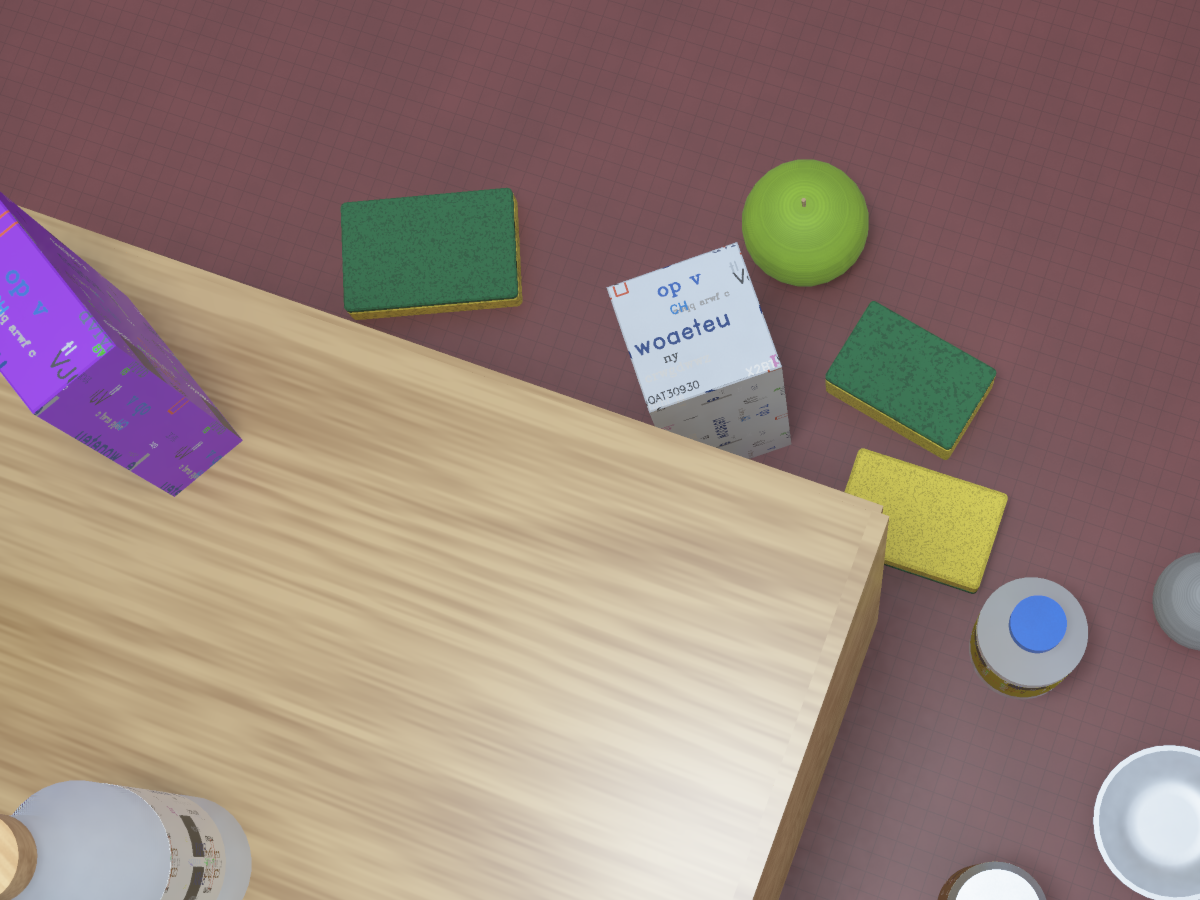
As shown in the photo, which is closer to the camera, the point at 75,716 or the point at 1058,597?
the point at 75,716

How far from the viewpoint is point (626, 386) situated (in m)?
1.343

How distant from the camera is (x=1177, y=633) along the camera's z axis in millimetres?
1237

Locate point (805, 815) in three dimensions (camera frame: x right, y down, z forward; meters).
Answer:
(0.116, 0.206, 1.221)

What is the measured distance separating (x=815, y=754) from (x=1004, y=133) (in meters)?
0.482

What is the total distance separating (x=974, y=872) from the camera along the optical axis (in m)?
1.133

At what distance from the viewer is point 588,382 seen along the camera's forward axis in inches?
53.00

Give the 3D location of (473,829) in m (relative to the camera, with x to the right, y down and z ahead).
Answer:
(-0.054, 0.163, 0.926)

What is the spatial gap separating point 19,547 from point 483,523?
8.33 inches

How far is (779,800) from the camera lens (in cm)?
91.3

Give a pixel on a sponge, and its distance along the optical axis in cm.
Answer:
[930, 519], 128.0 cm

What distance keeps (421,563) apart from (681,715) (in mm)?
133

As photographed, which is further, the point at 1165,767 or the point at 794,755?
the point at 1165,767

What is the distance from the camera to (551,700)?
3.061 ft

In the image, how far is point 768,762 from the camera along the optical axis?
917 millimetres

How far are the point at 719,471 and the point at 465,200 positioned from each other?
18.16 inches

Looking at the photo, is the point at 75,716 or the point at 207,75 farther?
the point at 207,75

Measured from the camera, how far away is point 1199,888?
4.031 feet
